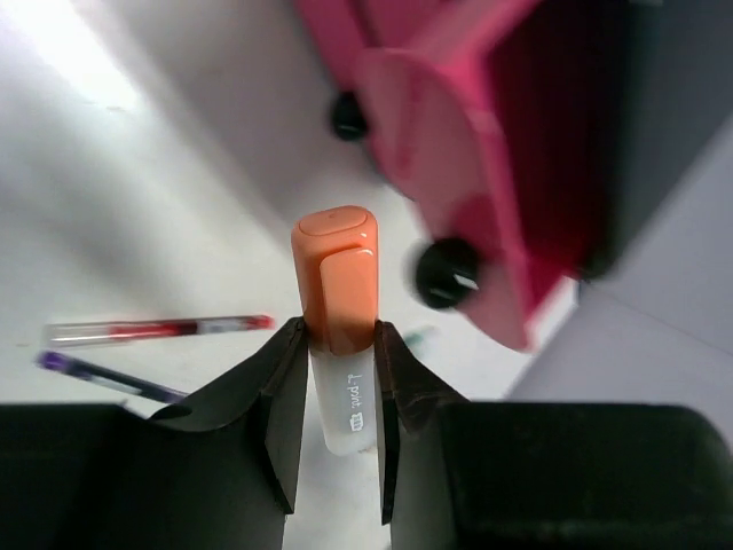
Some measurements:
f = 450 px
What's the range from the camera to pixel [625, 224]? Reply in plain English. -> 0.206 metres from the camera.
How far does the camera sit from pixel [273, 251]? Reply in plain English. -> About 0.318 metres.
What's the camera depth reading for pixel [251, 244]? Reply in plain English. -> The depth is 0.303 metres.
